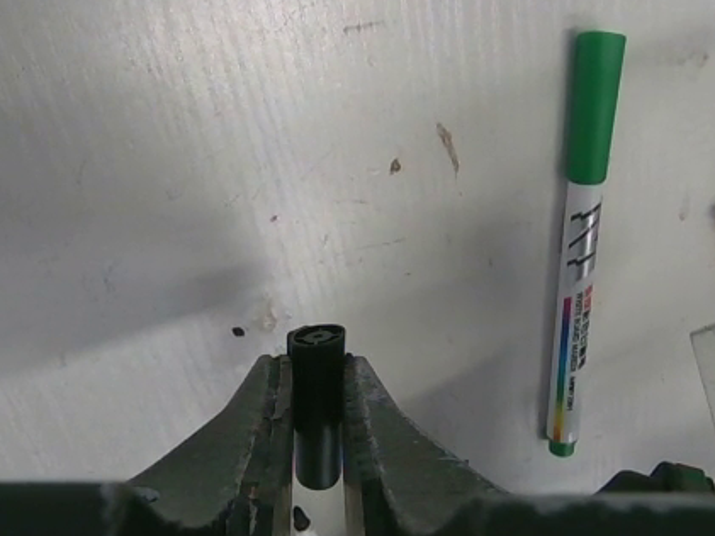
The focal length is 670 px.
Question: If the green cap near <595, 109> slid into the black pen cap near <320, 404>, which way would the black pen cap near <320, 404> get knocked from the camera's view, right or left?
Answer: left

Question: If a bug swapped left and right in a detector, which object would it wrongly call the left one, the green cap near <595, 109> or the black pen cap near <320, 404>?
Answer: the green cap

